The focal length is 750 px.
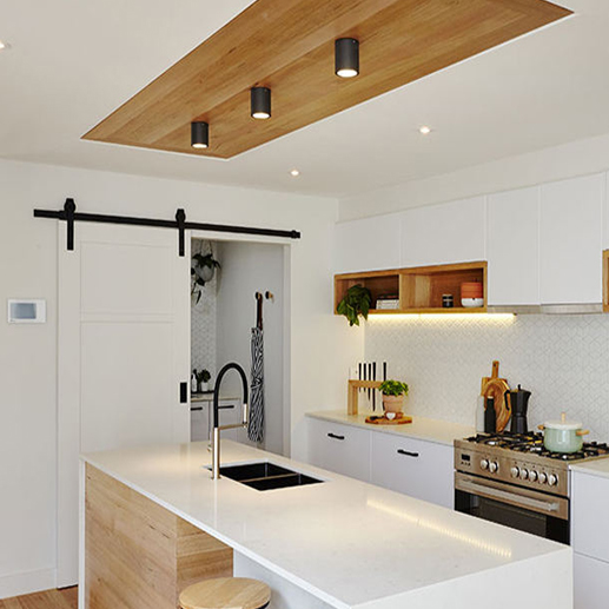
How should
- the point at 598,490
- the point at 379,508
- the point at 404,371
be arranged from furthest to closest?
the point at 404,371, the point at 598,490, the point at 379,508

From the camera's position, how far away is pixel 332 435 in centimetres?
524

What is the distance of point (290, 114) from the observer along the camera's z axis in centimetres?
343

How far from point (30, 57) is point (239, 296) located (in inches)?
165

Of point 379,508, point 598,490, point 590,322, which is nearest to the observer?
point 379,508

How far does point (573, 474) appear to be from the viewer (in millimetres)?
3404

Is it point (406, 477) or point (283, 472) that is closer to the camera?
point (283, 472)

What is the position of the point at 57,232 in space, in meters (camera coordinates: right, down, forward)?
(-1.49, -0.43, 4.58)

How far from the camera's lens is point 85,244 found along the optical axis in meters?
4.66

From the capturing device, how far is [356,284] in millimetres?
5675

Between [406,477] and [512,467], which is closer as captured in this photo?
[512,467]

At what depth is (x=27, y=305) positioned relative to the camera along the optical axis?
4.46 m

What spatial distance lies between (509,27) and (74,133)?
2304mm

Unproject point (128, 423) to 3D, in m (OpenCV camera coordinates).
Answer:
(-1.12, 0.76, 4.78)

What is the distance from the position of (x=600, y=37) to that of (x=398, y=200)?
2.68 m

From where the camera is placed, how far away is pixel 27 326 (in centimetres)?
446

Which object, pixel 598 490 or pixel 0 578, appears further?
pixel 0 578

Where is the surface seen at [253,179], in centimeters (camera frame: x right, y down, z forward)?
(-33, -82, 495)

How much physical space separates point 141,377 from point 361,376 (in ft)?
5.51

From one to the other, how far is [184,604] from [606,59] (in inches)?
92.9

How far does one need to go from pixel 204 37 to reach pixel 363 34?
0.52 meters

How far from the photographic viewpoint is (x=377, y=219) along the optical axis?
5.19 meters

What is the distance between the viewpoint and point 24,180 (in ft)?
14.7
